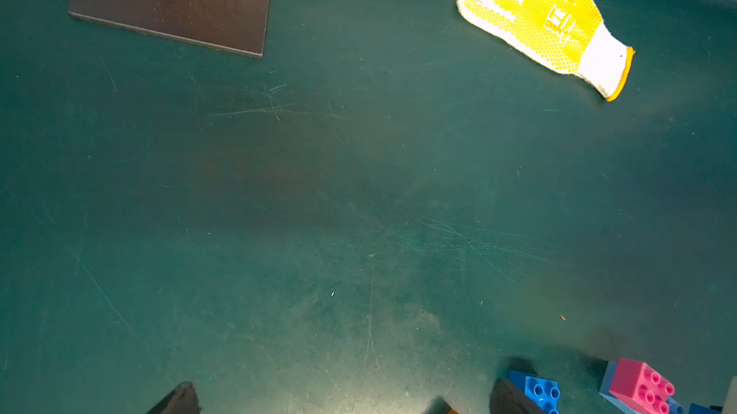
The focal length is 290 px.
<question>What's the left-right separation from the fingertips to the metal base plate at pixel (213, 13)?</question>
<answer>left by 0.112m</answer>
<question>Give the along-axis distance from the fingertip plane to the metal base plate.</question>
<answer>around 0.235m</answer>
